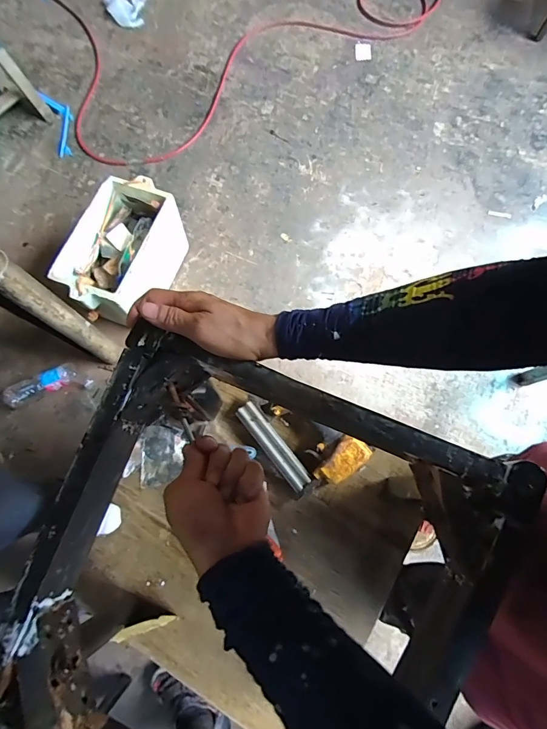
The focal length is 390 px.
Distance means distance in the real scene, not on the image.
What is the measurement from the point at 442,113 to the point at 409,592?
1.880 meters

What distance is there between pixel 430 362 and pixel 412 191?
150.2 centimetres

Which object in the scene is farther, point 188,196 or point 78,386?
point 188,196

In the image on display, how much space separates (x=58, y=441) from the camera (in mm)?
1297

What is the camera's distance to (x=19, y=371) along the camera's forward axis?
1368 mm

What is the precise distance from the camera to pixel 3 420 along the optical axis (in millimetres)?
1319

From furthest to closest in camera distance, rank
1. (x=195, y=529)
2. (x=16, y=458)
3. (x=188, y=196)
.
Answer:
1. (x=188, y=196)
2. (x=16, y=458)
3. (x=195, y=529)

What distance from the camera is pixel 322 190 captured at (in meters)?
1.607

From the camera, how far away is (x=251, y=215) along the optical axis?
156.7cm

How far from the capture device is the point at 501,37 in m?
1.841

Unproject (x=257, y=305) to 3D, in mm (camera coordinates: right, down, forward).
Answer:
(-60, -219, 1467)

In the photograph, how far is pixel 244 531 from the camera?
1.080ft

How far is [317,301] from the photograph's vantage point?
1471mm

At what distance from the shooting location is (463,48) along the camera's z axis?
5.974ft

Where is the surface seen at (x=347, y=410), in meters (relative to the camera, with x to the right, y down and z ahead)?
(0.070, 0.043, 0.368)

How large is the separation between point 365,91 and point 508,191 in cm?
76.7

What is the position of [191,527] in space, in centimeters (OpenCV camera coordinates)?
(-6.5, 13.0, 31.2)

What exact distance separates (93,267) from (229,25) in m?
1.511

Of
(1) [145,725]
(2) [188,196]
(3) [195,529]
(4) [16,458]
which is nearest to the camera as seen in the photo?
(3) [195,529]

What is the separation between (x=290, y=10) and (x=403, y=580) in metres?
2.390

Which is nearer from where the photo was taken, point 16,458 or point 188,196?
point 16,458

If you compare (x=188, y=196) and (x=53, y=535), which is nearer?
(x=53, y=535)

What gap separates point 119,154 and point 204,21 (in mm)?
879
